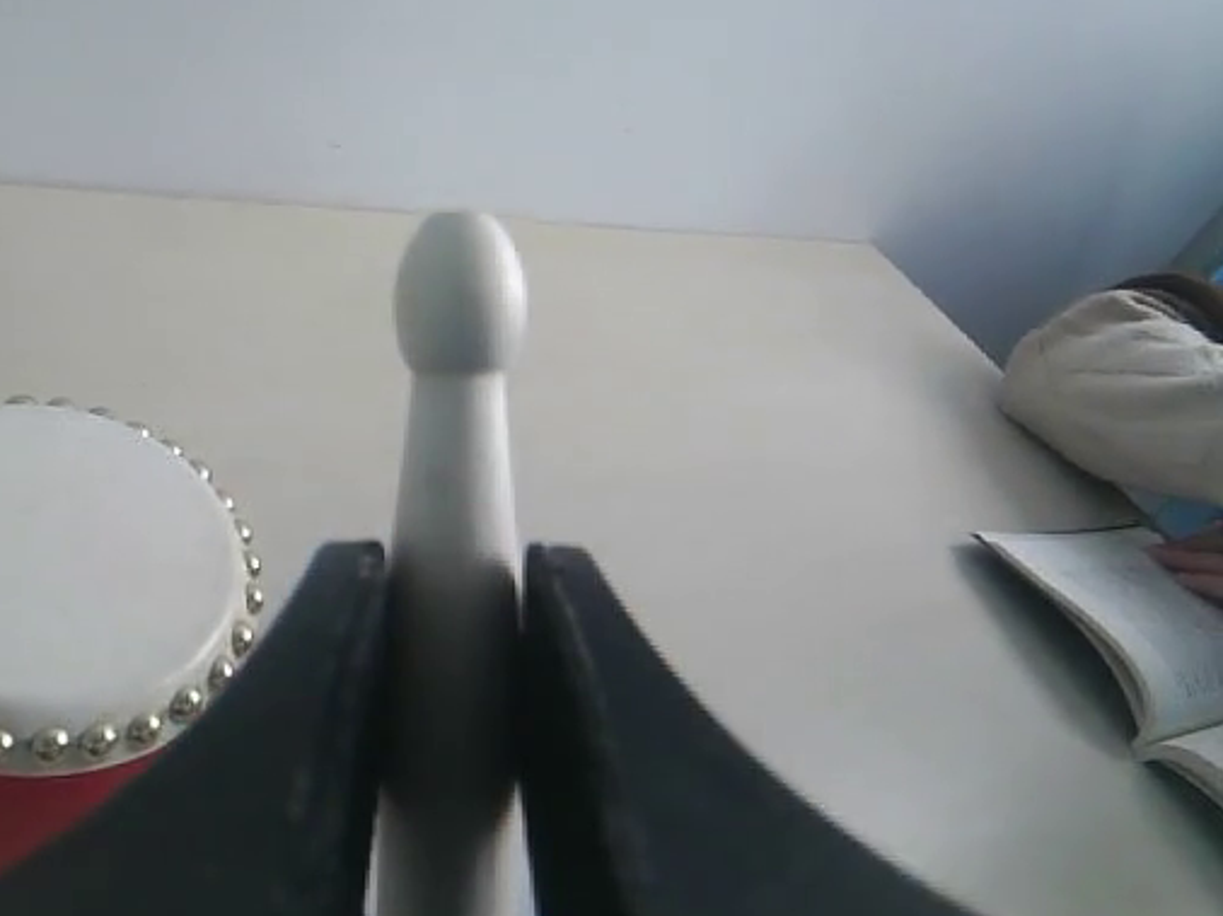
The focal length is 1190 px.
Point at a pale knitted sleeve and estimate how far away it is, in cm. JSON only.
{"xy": [1115, 380], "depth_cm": 78.8}
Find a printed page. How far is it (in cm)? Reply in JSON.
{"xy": [1168, 634], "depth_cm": 65.1}
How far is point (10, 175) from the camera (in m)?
0.623
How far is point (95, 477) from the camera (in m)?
0.345
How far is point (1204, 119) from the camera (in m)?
1.114
